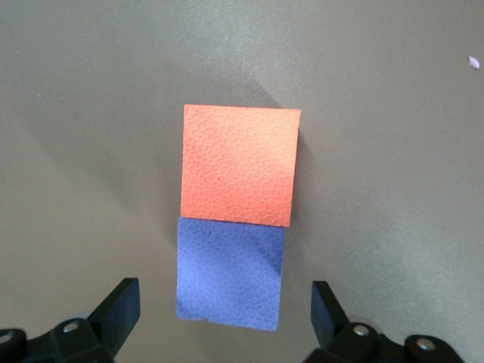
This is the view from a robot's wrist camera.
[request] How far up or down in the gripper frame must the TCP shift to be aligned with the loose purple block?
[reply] A correction of 1.4 cm up.
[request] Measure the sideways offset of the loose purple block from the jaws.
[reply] 0.3 cm right, more or less.
